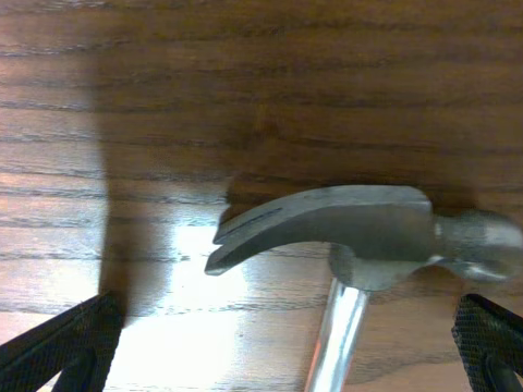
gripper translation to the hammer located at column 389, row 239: 2.3 cm right, 3.1 cm up and 0.7 cm back.
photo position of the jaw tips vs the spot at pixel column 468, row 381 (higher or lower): Higher.
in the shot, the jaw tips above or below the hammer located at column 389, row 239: Below.
